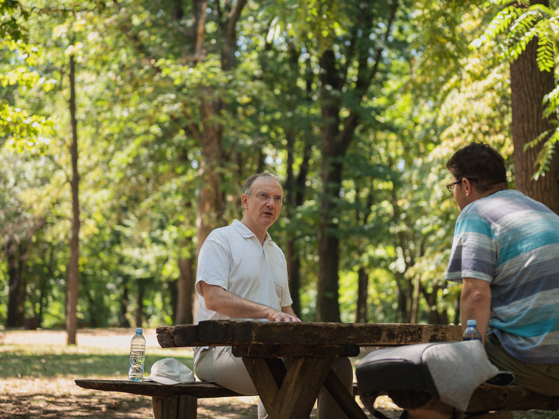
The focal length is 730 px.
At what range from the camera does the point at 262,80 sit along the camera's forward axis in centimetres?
2372

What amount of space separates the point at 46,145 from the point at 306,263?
19.4 metres

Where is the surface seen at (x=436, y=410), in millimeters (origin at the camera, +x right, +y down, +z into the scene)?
(764, 978, 3625)

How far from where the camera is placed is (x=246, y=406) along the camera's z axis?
977 cm

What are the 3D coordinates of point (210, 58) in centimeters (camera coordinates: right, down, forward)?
(-172, -379, 1819)

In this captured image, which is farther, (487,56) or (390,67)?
(390,67)

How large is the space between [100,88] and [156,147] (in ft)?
8.66

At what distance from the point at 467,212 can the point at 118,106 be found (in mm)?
17164

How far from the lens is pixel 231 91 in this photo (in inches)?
703

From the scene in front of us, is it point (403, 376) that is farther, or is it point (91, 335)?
point (91, 335)

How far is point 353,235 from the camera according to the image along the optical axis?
77.3 ft

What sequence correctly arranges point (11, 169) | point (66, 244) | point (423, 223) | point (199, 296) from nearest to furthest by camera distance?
point (199, 296) → point (423, 223) → point (11, 169) → point (66, 244)

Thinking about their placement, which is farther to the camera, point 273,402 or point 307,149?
point 307,149

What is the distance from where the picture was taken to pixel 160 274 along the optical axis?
33423mm

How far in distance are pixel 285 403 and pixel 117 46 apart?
16684mm

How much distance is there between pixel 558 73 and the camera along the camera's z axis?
780 cm

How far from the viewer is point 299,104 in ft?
77.4

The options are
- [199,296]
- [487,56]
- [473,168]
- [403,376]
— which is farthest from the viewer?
[487,56]

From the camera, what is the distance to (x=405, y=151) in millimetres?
27750

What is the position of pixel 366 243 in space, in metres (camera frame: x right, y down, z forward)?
(3.07, 1.19, 26.04)

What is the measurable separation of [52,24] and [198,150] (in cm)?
523

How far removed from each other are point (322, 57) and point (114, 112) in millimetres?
7022

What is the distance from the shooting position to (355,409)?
13.9 feet
